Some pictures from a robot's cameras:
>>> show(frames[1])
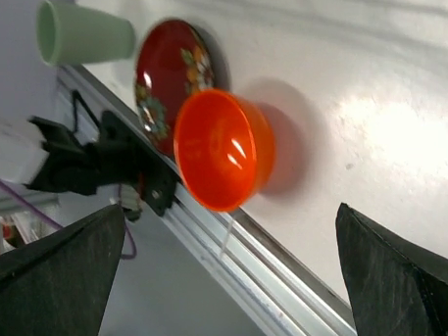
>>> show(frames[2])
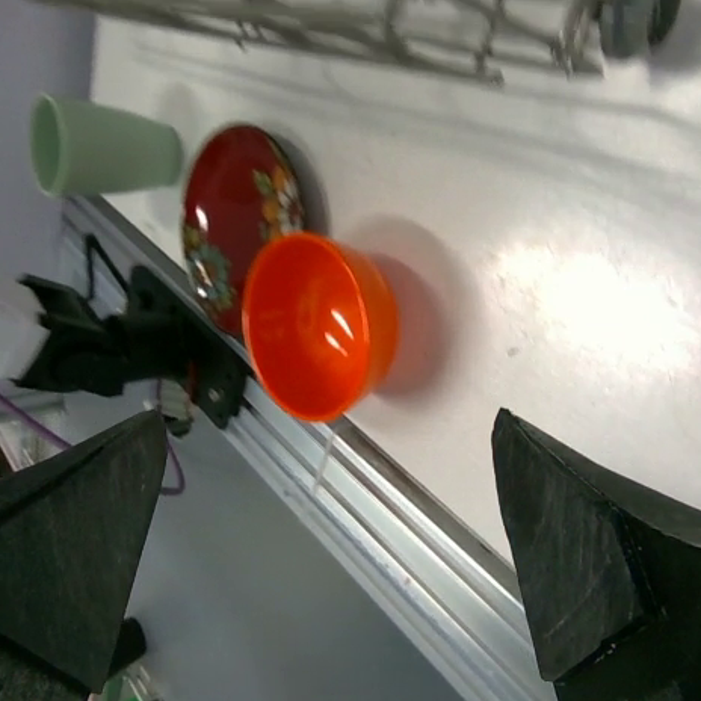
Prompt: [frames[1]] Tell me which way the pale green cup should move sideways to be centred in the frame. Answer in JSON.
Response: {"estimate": "right"}

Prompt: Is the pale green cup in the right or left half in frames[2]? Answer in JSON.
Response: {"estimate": "left"}

